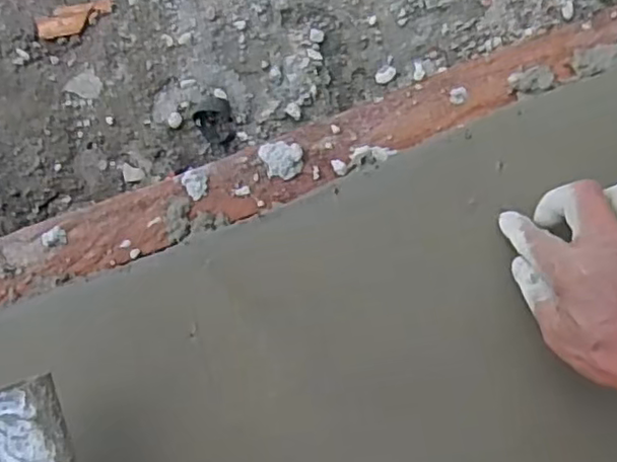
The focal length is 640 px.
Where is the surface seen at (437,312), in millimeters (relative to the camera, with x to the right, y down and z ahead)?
(90, 58, 464)

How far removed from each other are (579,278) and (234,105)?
1.567ft

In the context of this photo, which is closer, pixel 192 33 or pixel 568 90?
pixel 568 90

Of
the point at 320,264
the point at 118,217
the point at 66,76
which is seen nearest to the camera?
the point at 320,264

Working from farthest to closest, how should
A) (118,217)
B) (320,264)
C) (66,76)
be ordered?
(66,76) → (118,217) → (320,264)

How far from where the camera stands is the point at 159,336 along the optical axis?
44.9 centimetres

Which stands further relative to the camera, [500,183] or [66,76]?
[66,76]

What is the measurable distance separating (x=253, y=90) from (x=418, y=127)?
0.289 meters

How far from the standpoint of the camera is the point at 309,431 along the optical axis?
1.496 feet

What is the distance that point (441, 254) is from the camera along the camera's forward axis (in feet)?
1.524

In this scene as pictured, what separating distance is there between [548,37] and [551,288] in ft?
0.771

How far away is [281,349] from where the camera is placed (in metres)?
0.456

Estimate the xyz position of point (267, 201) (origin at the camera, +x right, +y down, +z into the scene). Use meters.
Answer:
(-0.034, -0.024, 0.517)

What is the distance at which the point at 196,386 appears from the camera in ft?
1.480

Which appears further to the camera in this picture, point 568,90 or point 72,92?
point 72,92

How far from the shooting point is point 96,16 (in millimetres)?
720

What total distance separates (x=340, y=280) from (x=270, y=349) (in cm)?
7.0

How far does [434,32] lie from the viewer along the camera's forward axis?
777 millimetres

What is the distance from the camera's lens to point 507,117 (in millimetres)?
472

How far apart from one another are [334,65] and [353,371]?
432 millimetres

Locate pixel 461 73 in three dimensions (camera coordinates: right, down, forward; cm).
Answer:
(12.1, -12.6, 53.2)

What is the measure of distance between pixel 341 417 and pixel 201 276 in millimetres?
142

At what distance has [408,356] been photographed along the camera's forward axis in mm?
464
